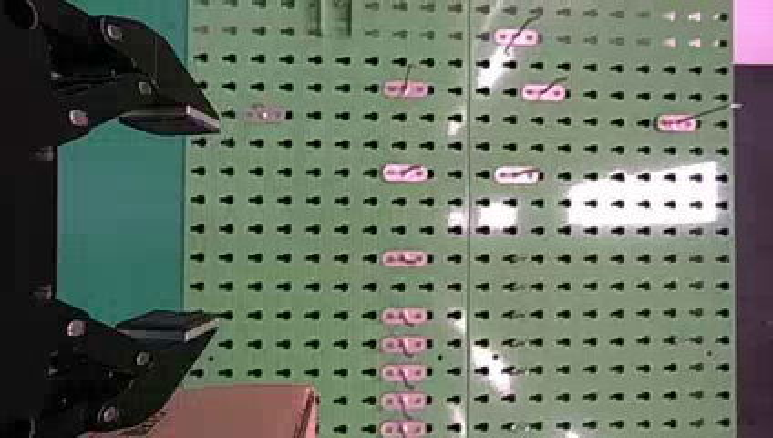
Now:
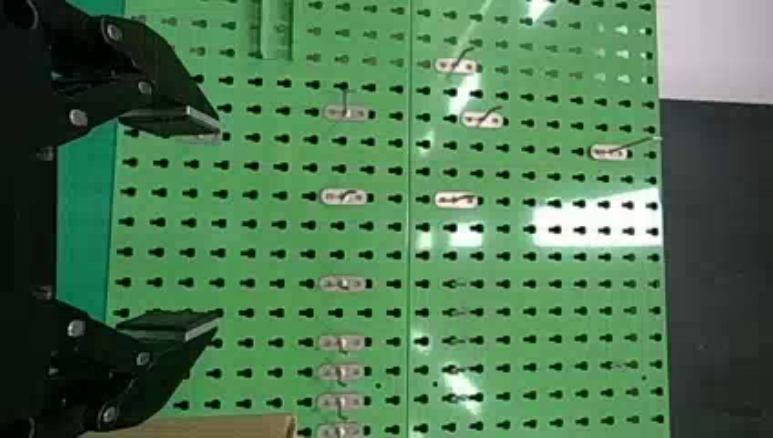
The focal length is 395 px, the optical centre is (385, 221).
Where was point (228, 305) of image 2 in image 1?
[295, 280]
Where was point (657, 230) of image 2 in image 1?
[727, 204]
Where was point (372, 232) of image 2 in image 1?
[433, 208]
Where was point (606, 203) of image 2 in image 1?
[672, 176]
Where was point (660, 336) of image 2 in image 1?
[728, 312]
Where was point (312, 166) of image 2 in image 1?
[373, 143]
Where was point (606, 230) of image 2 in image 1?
[672, 204]
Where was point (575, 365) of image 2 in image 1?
[637, 340]
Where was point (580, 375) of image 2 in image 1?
[642, 349]
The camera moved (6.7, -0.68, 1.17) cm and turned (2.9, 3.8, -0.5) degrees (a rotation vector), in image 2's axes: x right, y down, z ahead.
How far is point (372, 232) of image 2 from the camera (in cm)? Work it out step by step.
Same point in image 1: (433, 208)
Lens distortion: small
With the camera's turn undone = (433, 208) rotated by (-2.9, -3.8, 0.5) degrees = (407, 228)
Disparity in x = 407 - 372 = 35 px
Pixels from centre = 407 - 385 = 22 px
Depth = (focal length * move right - pixels from centre * move ahead) / disparity = (395 * 6.7 - 22 * 1.17) / 35 = (2646.5 - 25.74) / 35 = 2620.76 / 35 = 74.9 cm
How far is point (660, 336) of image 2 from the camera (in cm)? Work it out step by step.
Same point in image 1: (728, 312)
Lens distortion: small
With the camera's turn undone = (728, 312) rotated by (-2.9, -3.8, 0.5) degrees = (688, 331)
Disparity in x = 688 - 660 = 28 px
Pixels from centre = 688 - 385 = 303 px
Depth = (focal length * move right - pixels from centre * move ahead) / disparity = (395 * 6.7 - 303 * 1.17) / 28 = (2646.5 - 354.51) / 28 = 2291.99 / 28 = 81.9 cm
